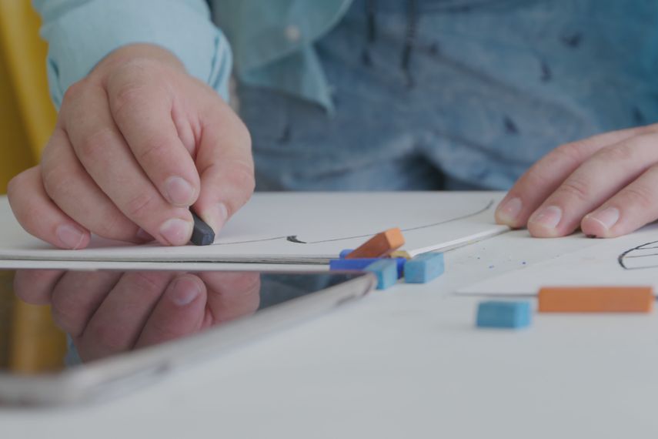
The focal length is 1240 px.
What's the physical length of the orange pastel stick at column 595, row 299, in cm? Format: JSON
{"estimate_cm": 4.1}

Set the gripper width for the orange pastel stick at column 595, row 299: how wide is it, in cm? Format: JSON
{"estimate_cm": 0.9}

Depth reading at the blue pastel stick at column 364, row 263, in cm? Format: JSON
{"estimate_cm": 48.8}

Depth estimate for the orange pastel stick at column 595, row 299, please. (Unit: cm) Format: JSON
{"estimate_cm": 43.5}

